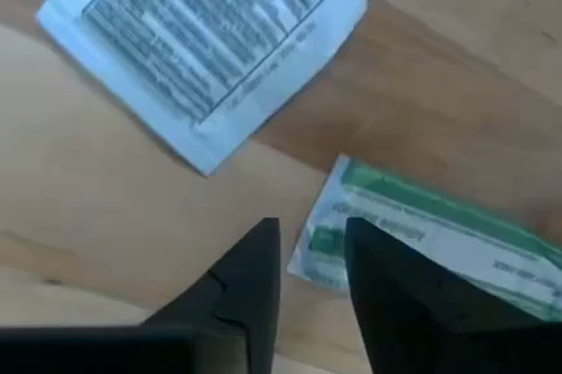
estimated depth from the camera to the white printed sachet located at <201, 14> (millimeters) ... 102
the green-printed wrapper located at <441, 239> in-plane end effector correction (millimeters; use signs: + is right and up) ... [+39, -11]
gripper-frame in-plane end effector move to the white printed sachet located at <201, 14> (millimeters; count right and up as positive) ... [-29, +53]
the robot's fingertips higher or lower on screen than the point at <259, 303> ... higher
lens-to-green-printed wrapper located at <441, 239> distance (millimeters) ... 127
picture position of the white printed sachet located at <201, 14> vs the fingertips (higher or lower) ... higher
